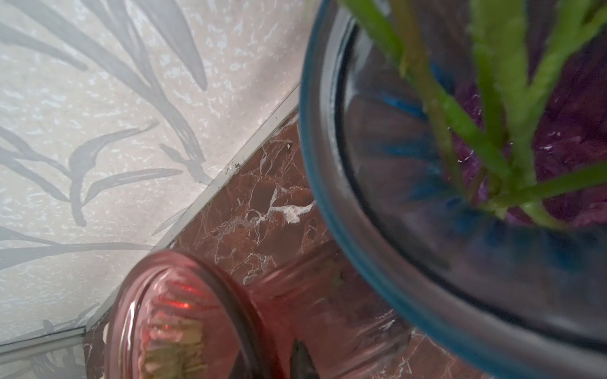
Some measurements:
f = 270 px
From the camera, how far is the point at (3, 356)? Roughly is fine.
around 50 cm
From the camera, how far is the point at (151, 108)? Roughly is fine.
around 29 cm
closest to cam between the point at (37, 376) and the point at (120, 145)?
the point at (120, 145)
